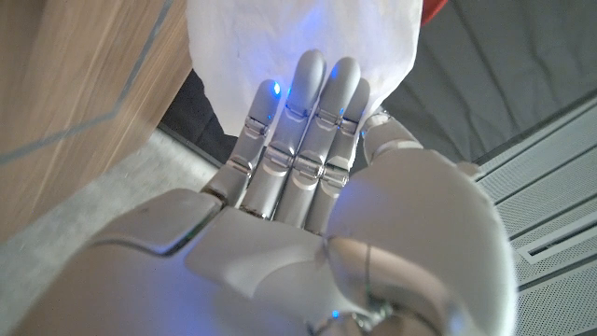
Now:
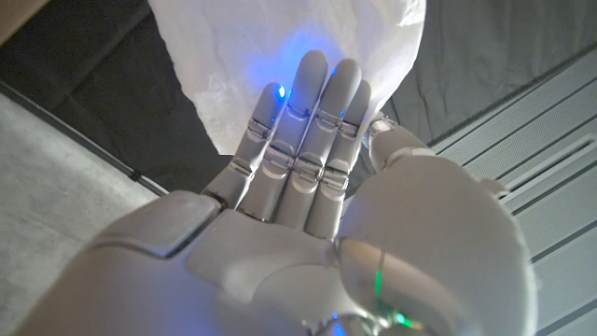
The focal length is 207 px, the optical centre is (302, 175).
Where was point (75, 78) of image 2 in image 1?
[206, 118]
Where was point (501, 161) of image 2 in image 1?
out of view
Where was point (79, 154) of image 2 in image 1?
[210, 172]
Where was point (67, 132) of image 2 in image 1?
[202, 157]
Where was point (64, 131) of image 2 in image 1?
[201, 156]
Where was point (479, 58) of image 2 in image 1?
out of view
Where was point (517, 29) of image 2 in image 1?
out of view
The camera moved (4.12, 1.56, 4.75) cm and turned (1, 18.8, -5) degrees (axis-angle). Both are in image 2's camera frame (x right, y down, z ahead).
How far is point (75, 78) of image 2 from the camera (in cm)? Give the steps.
Same point in image 1: (206, 118)
Lens distortion: small, but non-square pixels can throw off triangulation
Estimated depth: about 47.3 cm
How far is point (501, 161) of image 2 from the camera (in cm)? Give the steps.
Same point in image 1: out of view, so can't triangulate
Estimated depth: about 83.3 cm
